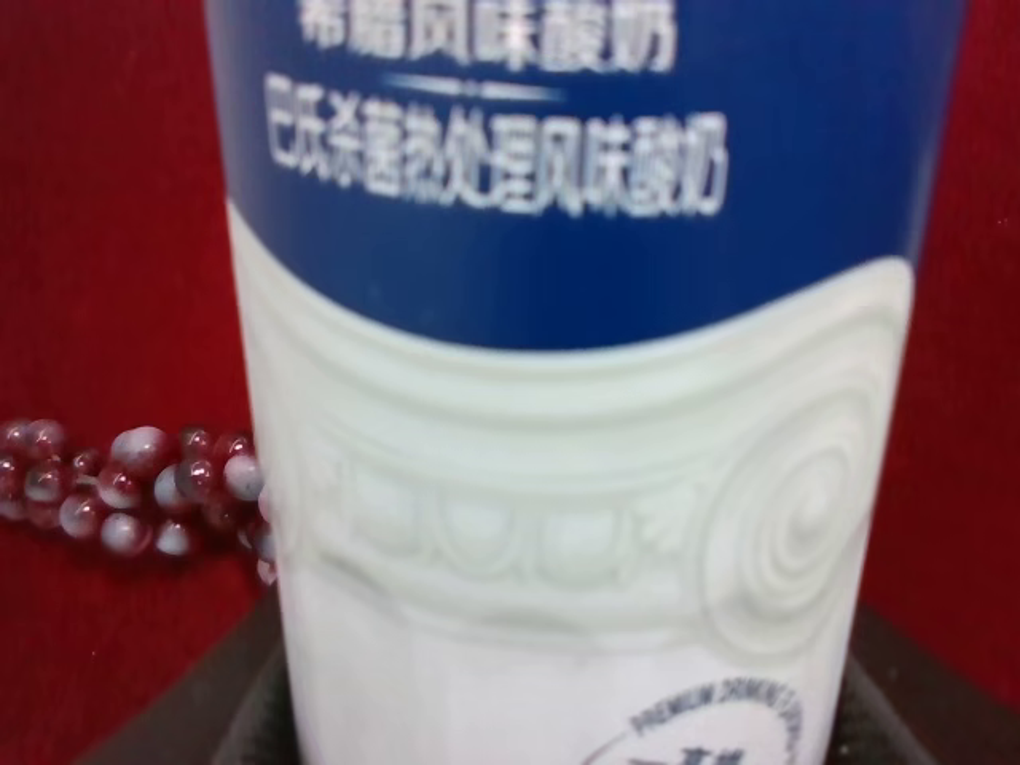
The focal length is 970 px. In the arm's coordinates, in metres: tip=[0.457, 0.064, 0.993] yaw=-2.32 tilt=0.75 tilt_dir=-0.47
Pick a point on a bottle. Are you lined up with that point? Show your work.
Bottle: at (475, 314)
Where the gripper would land if lowered straight down: (701, 657)
Gap right in the image ≈ 0.011 m, after correcting for the viewing angle (in raw pixels, the point is left of the landing spot)
Gap up in the image ≈ 0.014 m
Image right, in the arm's axes = (cos(yaw), sin(yaw)) = (cos(-2.32), sin(-2.32)) = (-0.681, -0.732)
Image up, in the arm's axes = (-sin(yaw), cos(yaw)) = (0.732, -0.681)
Move = gap right × image right + gap up × image up = 0.011 × (-0.681, -0.732) + 0.014 × (0.732, -0.681) = (0.003, -0.018) m
New position = tip + move = (0.457, 0.064) + (0.003, -0.018) = (0.460, 0.046) m
Length of the move = √(0.003² + (-0.018)²) = 0.018 m
Lined up (within 0.02 m)? 0.018 < 0.02, so yes
